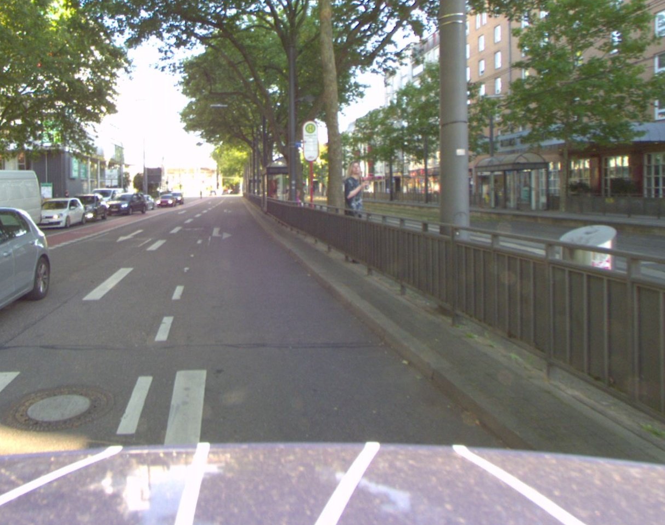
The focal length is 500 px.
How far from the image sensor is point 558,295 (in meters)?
3.87

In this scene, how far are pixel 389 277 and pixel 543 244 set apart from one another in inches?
419

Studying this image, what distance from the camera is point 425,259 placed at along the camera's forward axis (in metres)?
5.99

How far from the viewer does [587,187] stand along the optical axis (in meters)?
44.8

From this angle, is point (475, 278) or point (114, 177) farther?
point (114, 177)

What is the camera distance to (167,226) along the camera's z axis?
2268 centimetres

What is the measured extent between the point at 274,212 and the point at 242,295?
49.4 feet

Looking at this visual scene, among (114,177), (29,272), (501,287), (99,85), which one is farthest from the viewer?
(114,177)

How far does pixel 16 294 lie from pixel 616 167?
4578 centimetres

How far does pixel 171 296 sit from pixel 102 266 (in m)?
3.83

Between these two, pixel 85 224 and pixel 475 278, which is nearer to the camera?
pixel 475 278

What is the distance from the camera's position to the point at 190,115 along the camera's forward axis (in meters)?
42.1

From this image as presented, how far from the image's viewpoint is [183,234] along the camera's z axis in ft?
59.4

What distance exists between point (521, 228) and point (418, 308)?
1706cm

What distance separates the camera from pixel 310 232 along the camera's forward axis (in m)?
12.8

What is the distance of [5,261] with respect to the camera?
5.50m

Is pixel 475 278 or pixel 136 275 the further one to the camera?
pixel 136 275

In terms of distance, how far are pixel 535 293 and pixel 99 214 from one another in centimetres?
2675

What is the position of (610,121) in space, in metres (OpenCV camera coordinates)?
(11.87, -6.52, 25.72)

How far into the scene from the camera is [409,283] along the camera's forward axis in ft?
21.4

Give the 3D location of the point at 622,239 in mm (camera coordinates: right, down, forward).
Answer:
(8546, -885, 18494)

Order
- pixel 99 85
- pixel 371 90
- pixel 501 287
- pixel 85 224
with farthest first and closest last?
pixel 371 90
pixel 99 85
pixel 85 224
pixel 501 287

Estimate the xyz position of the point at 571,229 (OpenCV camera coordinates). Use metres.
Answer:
(8.56, -1.40, 21.95)
